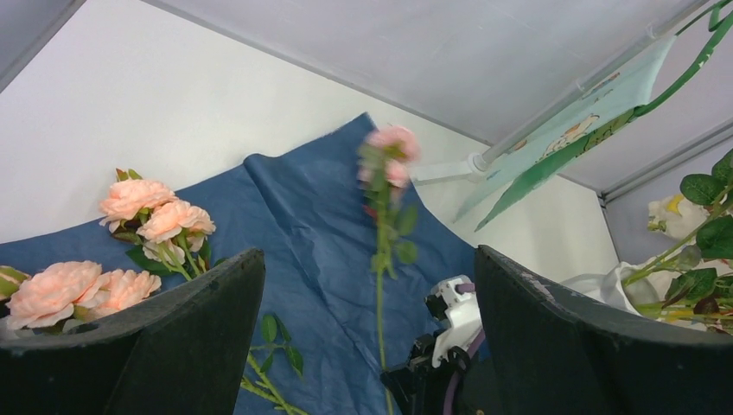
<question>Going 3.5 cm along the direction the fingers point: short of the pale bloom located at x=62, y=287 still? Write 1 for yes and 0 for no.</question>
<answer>1</answer>
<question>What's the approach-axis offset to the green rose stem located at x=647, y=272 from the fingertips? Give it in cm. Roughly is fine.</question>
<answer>~12 cm.</answer>
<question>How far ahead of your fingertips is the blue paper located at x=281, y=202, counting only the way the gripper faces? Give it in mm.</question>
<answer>~263 mm.</answer>
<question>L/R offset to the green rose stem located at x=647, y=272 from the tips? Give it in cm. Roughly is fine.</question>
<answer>30 cm right.</answer>
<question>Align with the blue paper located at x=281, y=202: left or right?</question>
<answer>Left.</answer>
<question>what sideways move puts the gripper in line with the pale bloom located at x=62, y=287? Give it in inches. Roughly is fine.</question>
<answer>10 in left.</answer>
